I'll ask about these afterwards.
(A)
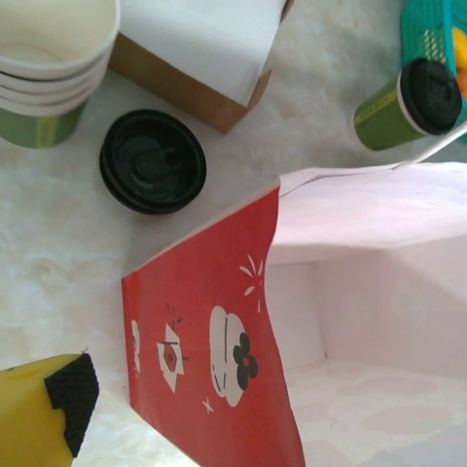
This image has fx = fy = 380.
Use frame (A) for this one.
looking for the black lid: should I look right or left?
left
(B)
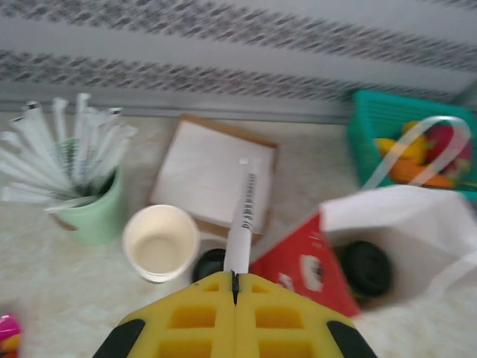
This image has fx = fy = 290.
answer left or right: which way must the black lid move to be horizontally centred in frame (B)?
left
